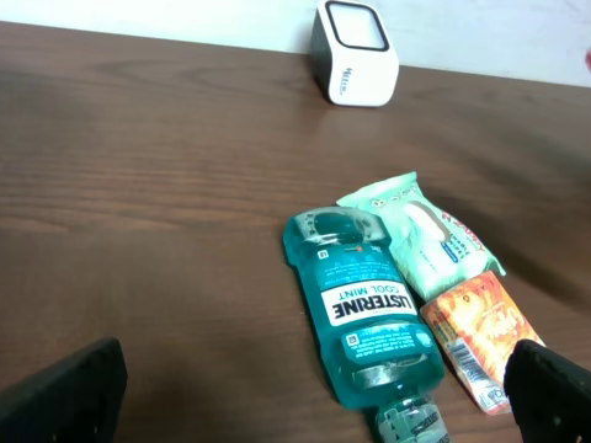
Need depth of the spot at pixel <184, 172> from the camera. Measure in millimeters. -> about 344 millimetres
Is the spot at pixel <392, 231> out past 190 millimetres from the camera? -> yes
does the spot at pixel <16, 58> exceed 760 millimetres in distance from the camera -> no
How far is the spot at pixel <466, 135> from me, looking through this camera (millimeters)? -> about 495 millimetres
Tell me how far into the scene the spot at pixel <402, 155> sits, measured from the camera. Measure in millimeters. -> about 431 millimetres
